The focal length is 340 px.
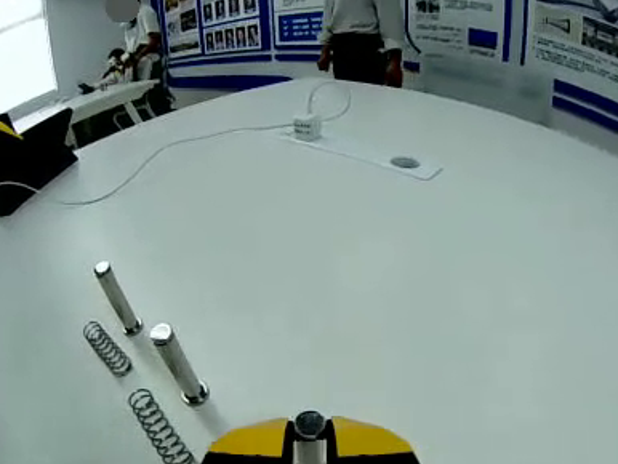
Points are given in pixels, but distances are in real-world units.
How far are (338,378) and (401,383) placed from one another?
37 millimetres

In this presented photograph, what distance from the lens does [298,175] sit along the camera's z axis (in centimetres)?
41.6

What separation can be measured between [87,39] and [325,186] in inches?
187.51

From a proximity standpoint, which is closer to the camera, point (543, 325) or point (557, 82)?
point (543, 325)

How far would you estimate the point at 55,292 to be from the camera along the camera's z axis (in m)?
0.251

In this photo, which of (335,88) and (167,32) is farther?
(167,32)

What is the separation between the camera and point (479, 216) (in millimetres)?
324

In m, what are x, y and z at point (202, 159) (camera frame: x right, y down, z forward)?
(-0.161, -0.113, 0.489)

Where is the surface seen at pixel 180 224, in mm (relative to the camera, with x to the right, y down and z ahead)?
(-133, -9, 333)

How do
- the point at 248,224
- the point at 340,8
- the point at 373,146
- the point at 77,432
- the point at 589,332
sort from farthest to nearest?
the point at 340,8 → the point at 373,146 → the point at 248,224 → the point at 589,332 → the point at 77,432

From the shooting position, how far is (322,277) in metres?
0.256

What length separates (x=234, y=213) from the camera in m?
0.344

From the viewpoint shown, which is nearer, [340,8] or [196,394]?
[196,394]

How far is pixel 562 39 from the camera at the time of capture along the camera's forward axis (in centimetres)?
121.9

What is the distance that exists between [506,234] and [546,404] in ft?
0.617

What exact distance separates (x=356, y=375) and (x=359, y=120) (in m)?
0.545

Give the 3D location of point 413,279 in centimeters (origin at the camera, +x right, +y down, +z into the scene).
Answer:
(8.1, 3.6, 24.9)

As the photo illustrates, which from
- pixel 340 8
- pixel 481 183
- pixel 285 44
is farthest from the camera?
pixel 285 44

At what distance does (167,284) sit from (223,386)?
0.371ft

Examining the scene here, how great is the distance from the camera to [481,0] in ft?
4.705

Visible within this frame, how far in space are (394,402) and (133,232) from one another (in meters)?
0.300

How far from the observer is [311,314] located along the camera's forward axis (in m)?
0.225

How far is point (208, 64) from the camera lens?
11.207 ft
